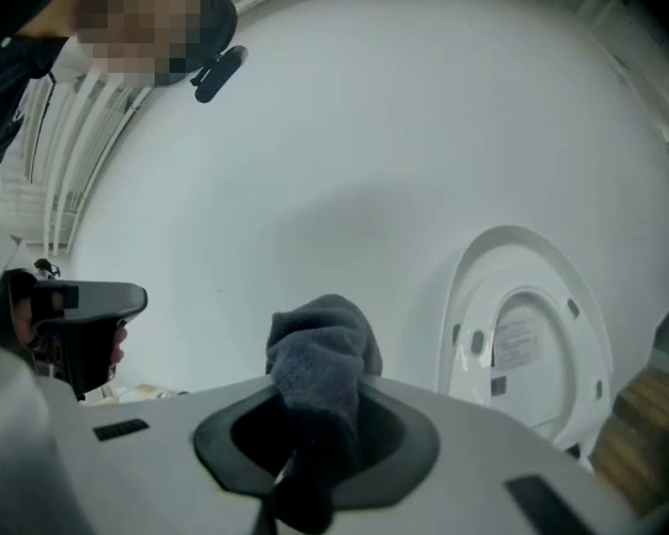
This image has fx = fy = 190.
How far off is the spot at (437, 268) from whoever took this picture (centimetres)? 37.7 cm
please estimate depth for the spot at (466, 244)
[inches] 14.3 in
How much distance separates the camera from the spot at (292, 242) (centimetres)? 45.0 cm
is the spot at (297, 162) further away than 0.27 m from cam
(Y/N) Y
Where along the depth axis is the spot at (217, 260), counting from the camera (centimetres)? 50.5 cm
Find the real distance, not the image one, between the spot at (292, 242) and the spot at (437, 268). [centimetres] 33.6 cm
